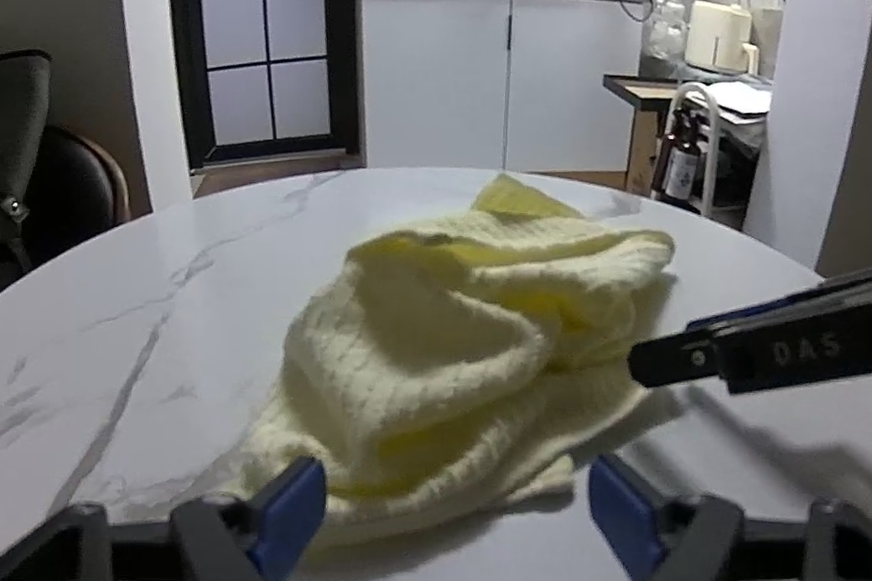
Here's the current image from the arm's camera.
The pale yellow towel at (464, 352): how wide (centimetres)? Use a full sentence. The real-world width of the pale yellow towel at (464, 352) is close to 12.2 centimeters.
